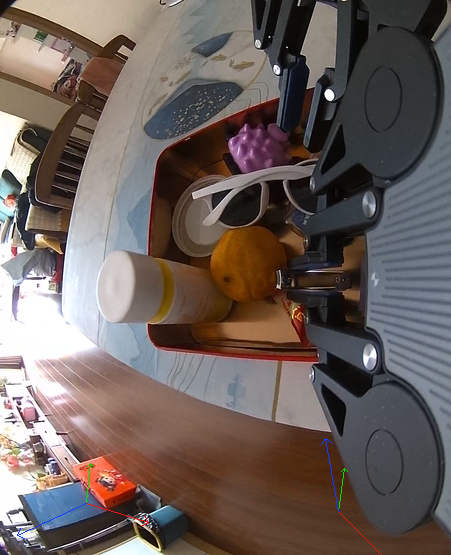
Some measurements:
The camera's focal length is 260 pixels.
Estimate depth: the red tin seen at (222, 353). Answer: 16.1 cm
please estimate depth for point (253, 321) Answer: 21.5 cm
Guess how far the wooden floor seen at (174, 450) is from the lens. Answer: 122.3 cm
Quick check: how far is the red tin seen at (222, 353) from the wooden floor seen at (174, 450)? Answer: 143.9 cm
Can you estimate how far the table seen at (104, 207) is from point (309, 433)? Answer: 99.6 cm
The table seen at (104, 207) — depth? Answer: 38.9 cm
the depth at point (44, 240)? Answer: 158.3 cm
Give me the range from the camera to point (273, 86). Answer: 23.3 cm
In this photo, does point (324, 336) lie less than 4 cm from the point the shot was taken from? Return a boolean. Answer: false
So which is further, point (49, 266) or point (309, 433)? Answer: point (49, 266)
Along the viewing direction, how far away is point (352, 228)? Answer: 7.0 cm
